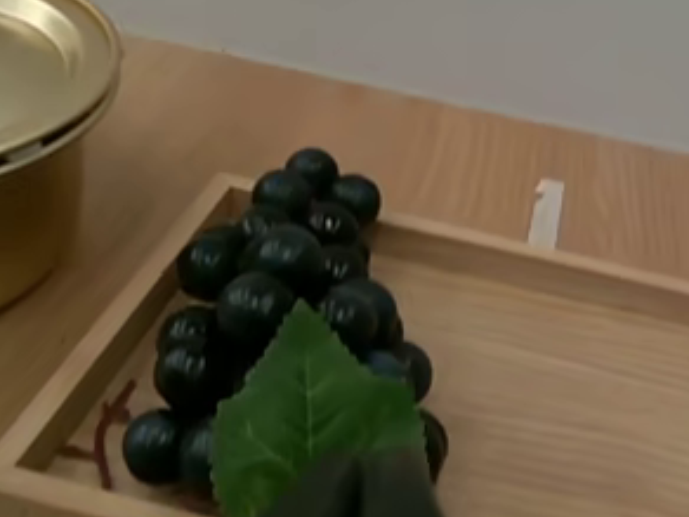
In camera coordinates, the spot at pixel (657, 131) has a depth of 18.3 inches.
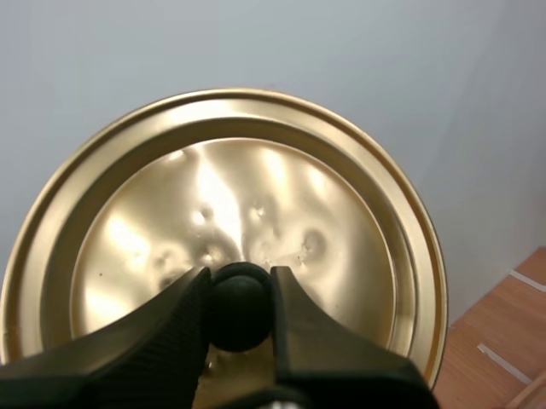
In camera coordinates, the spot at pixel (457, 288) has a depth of 23.5 inches.
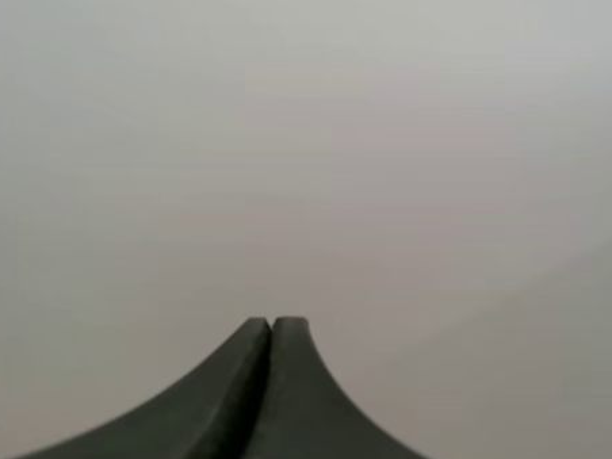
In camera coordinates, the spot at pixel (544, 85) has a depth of 16.4 inches.
